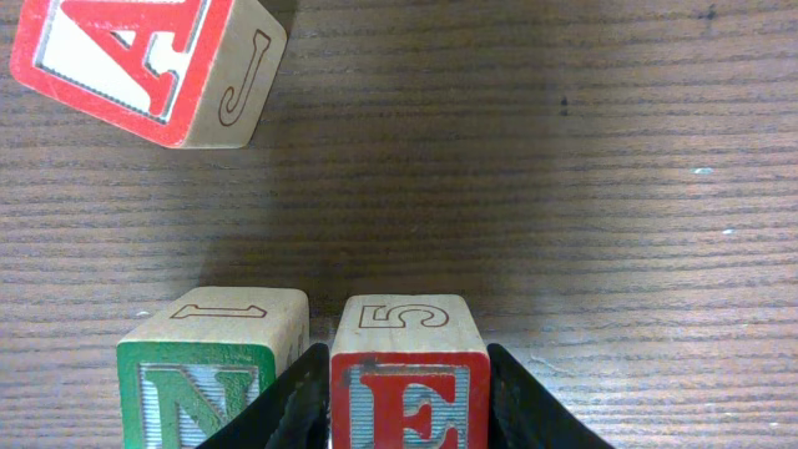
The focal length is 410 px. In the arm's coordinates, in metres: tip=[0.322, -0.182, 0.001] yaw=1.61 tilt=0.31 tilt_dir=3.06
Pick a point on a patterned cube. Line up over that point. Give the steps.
Patterned cube: pixel (162, 64)
Spot straight below the gripper: (398, 368)
Gap right in the image ≈ -0.039 m
Gap up in the image ≈ 0.064 m
Image right, in the arm's axes = (cos(yaw), sin(yaw)) = (cos(1.61), sin(1.61)) = (-0.039, 0.999)
Image up, in the arm's axes = (-sin(yaw), cos(yaw)) = (-0.999, -0.039)
Move = gap right × image right + gap up × image up = -0.039 × (-0.039, 0.999) + 0.064 × (-0.999, -0.039) = (-0.062, -0.041) m
Goal = tip + move = (0.322, -0.182) + (-0.062, -0.041) = (0.260, -0.223) m
Distance to move = √((-0.062)² + (-0.041)²) = 0.074 m
Lined up already (within 0.02 m)? 0.074 ≥ 0.02, so no
